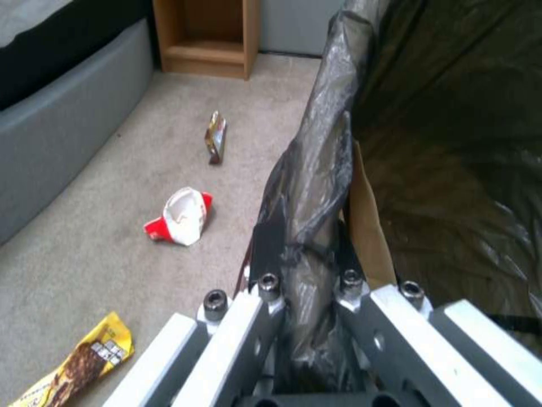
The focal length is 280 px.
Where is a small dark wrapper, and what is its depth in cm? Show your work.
Pixel: (217, 137)
Edges: (204, 136), (225, 139)
Size in pixels = √((225 − 204)² + (139 − 136)²) = 21 px
Real size ≈ 6.6 cm
Distance = focal length × real size / size in pixels = 280 × 6.6 / 21 = 88.0 cm
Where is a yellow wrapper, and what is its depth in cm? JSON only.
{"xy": [79, 362], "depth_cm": 42.9}
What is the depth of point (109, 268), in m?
0.587
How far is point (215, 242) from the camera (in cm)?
65.5
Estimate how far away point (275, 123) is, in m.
1.034
